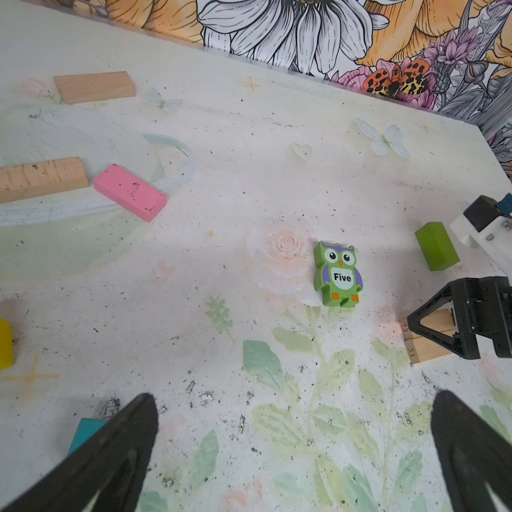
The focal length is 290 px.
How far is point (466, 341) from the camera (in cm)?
25.7
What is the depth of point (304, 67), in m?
0.549
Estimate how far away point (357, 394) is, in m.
0.294
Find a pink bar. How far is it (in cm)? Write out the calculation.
Location: (130, 192)
Opposite edges: (121, 205), (138, 178)
Size in the image = √((138 − 121)² + (205 − 178)²) = 32 px
Actual size ≈ 3.1 cm
Depth = focal length × actual size ÷ size in the image = 290 × 3.1 ÷ 32 = 28.1 cm
